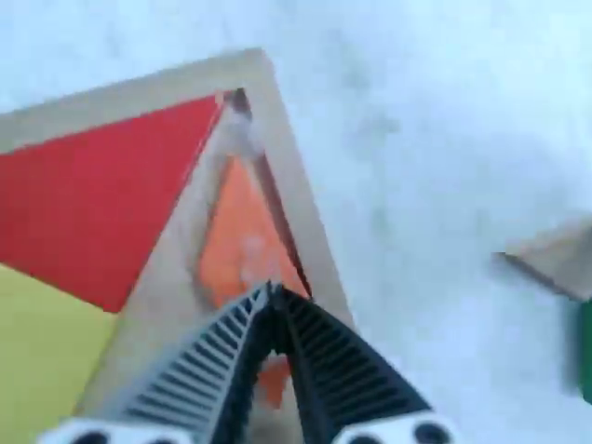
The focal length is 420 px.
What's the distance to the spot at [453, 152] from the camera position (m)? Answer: Close to 0.134 meters.
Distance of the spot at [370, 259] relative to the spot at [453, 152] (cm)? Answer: About 4.3 centimeters, straight-line.
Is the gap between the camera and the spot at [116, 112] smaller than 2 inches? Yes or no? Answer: No
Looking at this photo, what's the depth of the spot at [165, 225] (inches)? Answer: 4.7 inches, roughly.
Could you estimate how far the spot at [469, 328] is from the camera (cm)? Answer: Looks like 13.7 centimeters.
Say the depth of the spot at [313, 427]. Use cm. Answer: I'd say 8.4 centimeters.
